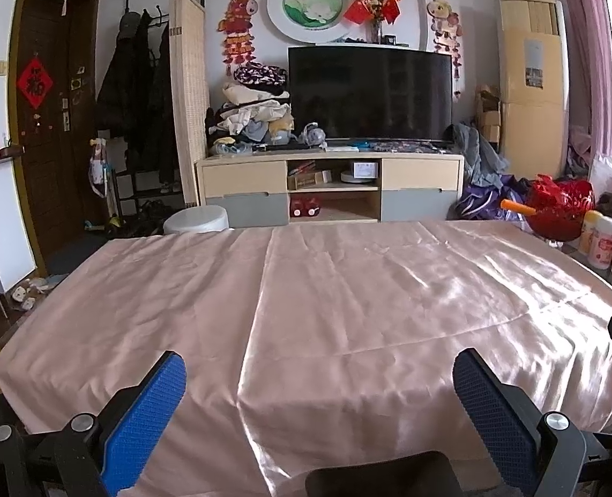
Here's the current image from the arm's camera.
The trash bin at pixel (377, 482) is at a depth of 35 cm.
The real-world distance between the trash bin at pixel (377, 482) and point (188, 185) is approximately 163 cm.
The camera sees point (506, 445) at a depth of 6 cm.
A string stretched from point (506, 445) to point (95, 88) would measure 273 cm.
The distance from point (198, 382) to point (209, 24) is 230 cm.
